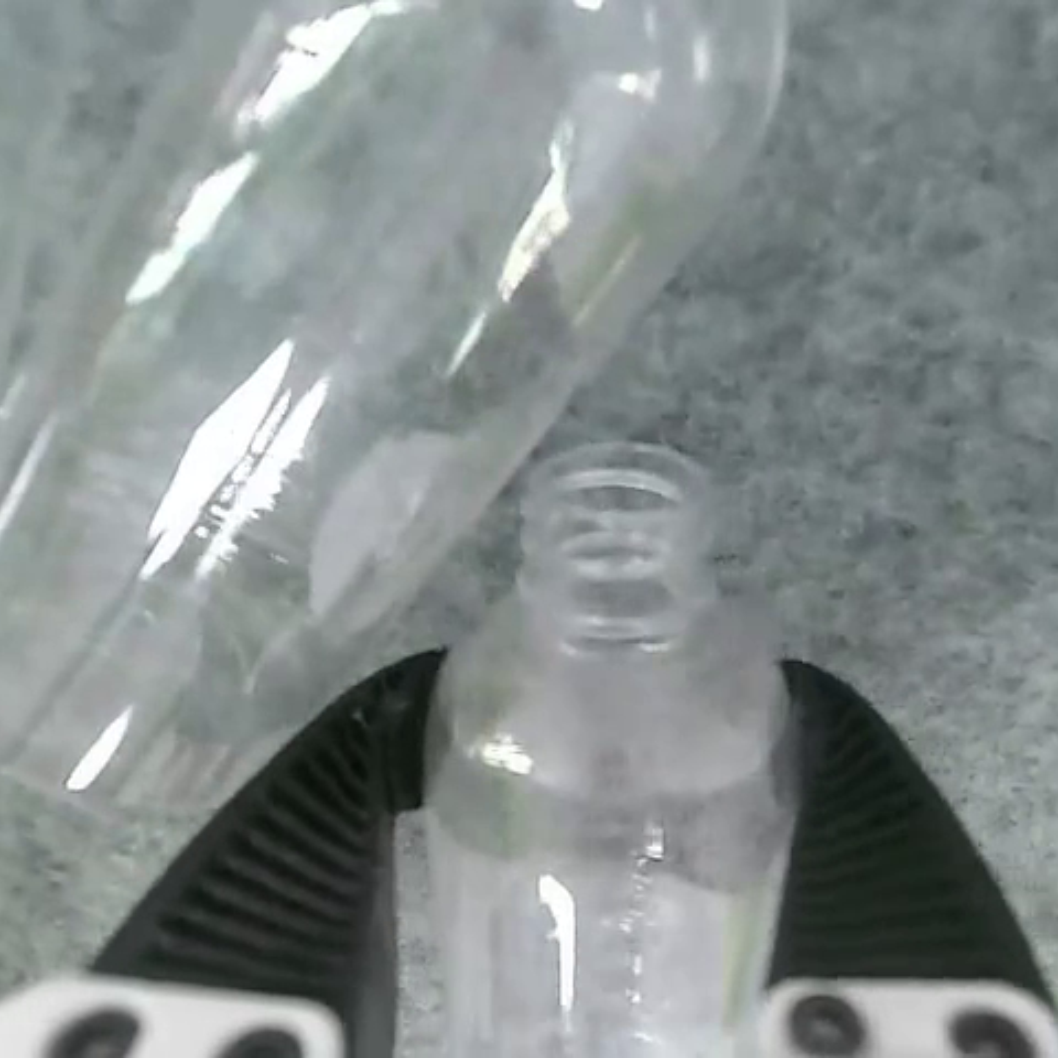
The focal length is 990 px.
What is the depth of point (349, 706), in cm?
11.3
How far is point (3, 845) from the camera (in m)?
0.156
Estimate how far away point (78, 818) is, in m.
0.152
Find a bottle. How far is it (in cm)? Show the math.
Location: (613, 781)
Endpoints: (428, 750), (790, 750)
Span in the image = 790 - 428 = 362 px
Physical span ≈ 4.2 cm
Distance = focal length × physical span / span in the image = 990 × 4.2 / 362 = 11.5 cm
